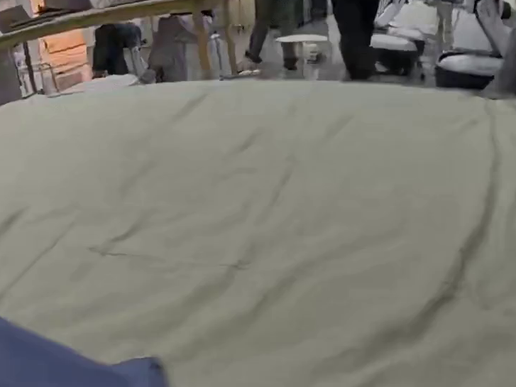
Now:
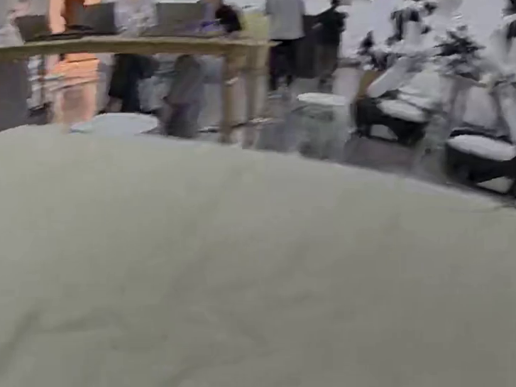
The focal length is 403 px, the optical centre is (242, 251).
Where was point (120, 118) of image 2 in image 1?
[102, 82]
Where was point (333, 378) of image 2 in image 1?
[272, 223]
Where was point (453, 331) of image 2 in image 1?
[403, 183]
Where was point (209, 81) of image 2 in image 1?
[189, 40]
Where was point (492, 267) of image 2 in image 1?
[453, 138]
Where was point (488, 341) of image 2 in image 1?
[441, 189]
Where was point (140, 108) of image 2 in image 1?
[128, 78]
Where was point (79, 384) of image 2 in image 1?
[43, 256]
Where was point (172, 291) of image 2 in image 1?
[132, 184]
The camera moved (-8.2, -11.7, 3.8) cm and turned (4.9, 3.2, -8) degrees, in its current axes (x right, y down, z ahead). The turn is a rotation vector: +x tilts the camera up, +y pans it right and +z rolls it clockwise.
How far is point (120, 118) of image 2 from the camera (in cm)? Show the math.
In image 1: (102, 82)
Lens distortion: too large to triangulate
Depth: about 143.6 cm
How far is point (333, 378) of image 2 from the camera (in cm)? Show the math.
In image 1: (272, 223)
Lens distortion: too large to triangulate
Depth: about 38.6 cm
